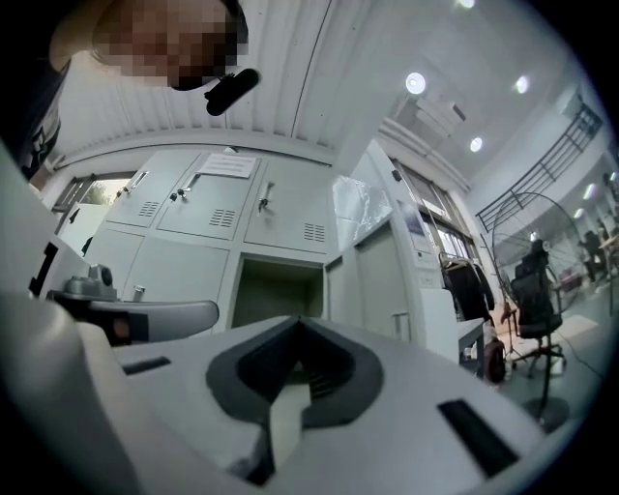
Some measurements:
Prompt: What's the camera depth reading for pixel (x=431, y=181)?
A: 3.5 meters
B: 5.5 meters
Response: A

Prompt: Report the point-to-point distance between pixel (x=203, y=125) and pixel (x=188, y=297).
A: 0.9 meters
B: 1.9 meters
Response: B

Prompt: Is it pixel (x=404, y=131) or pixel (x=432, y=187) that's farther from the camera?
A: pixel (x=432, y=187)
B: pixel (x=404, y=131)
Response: A

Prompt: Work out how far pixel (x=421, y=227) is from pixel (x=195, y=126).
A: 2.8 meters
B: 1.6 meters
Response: A

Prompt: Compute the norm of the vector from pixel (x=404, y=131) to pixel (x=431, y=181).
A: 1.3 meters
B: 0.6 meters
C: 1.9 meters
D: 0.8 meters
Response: C

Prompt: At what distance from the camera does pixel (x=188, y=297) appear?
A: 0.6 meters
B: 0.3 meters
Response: B

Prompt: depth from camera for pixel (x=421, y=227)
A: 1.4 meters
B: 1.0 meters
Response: A

